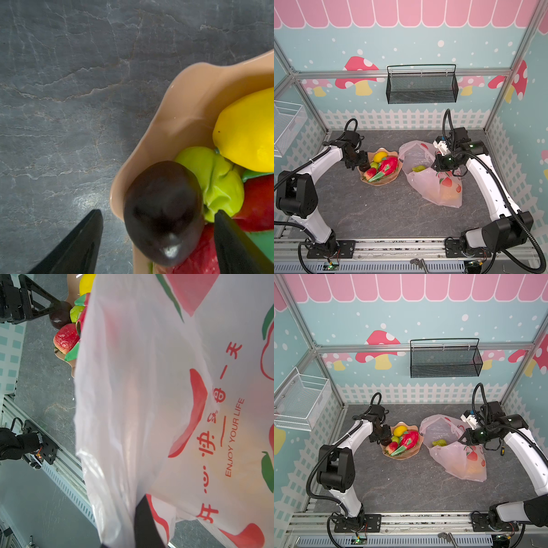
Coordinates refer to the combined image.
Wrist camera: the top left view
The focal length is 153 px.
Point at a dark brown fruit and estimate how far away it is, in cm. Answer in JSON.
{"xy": [162, 201], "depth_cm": 10.0}
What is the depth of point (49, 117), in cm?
16.3
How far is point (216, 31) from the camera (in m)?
0.17
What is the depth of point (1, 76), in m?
0.15
